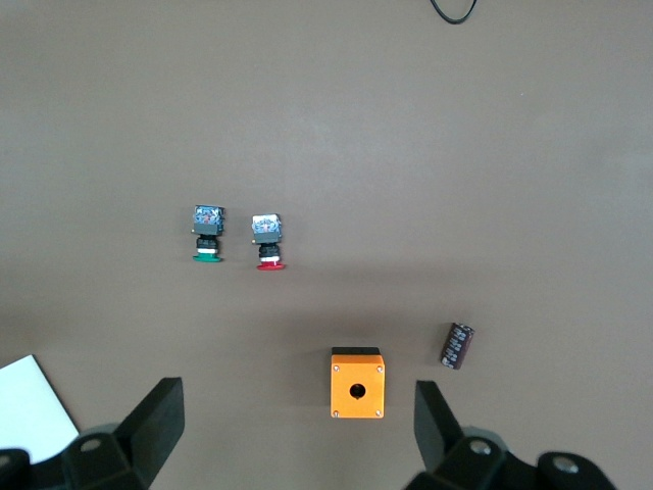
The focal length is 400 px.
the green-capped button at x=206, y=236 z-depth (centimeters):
55
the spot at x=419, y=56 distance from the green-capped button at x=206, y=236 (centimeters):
39
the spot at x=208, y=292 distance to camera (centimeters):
58
